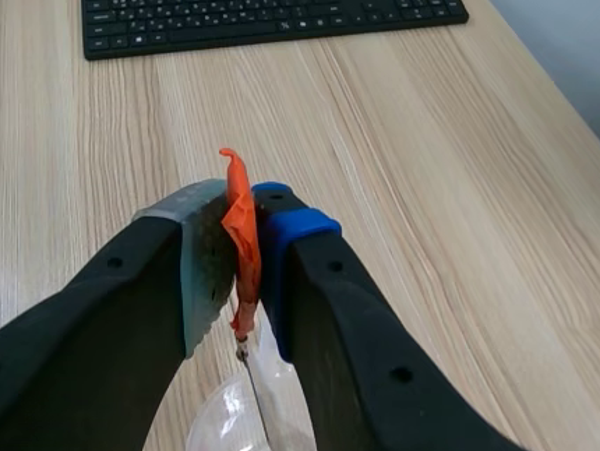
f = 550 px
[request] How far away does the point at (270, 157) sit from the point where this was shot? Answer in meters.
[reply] 0.488
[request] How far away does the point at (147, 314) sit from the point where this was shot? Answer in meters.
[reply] 0.091
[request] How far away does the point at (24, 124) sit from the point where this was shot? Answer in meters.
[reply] 0.489
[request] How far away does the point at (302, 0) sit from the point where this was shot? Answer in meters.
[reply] 0.593
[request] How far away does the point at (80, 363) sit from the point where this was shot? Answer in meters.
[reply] 0.073
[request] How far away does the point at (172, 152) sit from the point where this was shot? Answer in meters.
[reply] 0.483
